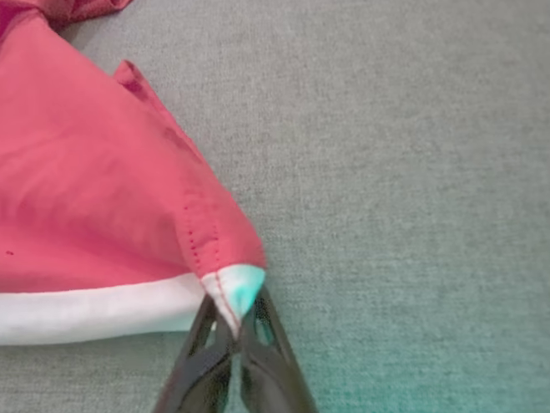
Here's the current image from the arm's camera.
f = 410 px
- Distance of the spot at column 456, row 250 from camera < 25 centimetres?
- Yep.
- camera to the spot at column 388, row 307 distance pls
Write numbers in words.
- Eleven centimetres.
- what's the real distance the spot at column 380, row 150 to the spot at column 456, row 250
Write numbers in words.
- Four centimetres.
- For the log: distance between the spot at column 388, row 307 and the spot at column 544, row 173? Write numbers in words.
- Seven centimetres.
